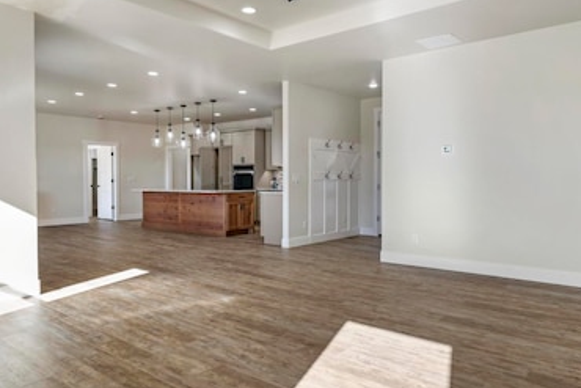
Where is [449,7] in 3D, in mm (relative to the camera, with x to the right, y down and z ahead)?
(1491, -1745, 4093)

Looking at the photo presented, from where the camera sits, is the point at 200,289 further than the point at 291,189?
No

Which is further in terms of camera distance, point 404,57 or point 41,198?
point 41,198

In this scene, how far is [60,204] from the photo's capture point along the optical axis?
10.5 metres

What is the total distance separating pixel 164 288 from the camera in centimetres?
452

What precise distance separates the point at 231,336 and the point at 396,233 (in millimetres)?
3372

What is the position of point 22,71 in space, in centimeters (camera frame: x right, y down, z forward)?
(-253, -115, 410)

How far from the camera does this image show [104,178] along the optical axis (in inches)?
480

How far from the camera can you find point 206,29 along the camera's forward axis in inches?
184

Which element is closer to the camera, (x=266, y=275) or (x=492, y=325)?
(x=492, y=325)

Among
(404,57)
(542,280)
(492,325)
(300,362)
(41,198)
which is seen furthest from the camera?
(41,198)

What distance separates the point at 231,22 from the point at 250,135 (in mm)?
6499

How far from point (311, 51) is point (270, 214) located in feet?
10.3

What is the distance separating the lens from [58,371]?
2551mm

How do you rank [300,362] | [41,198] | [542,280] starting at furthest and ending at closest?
[41,198]
[542,280]
[300,362]

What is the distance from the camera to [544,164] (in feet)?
15.7

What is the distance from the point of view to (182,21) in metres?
4.44

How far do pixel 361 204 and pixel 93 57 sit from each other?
18.0 ft

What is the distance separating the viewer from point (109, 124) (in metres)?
11.5

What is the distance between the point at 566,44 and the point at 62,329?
5.51m

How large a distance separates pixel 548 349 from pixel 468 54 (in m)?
3.62

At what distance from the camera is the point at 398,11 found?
4.32m

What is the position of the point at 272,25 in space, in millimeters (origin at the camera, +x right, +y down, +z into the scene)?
(-216, -1989, 5175)
